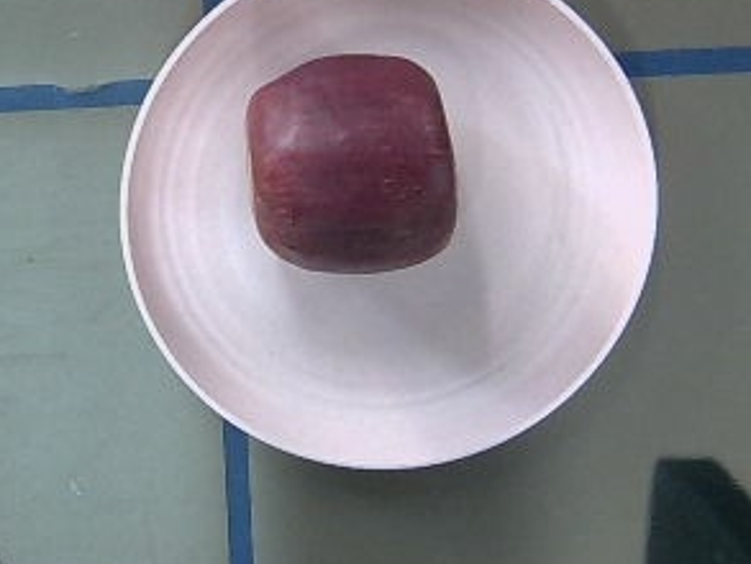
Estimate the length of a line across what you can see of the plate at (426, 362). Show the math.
True size ~ 19.7 cm
Edge pixels: (121, 206), (657, 206)
Apparent size = 657 - 121 = 536 px
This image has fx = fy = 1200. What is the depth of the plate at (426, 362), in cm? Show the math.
Depth = focal length * true size / apparent size = 1200 * 19.7 / 536 = 44.1 cm
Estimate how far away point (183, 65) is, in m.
0.437
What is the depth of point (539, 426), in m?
0.484
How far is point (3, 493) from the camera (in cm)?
49.6
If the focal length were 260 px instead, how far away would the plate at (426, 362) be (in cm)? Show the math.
Depth = focal length * true size / apparent size = 260 * 19.7 / 536 = 9.6 cm
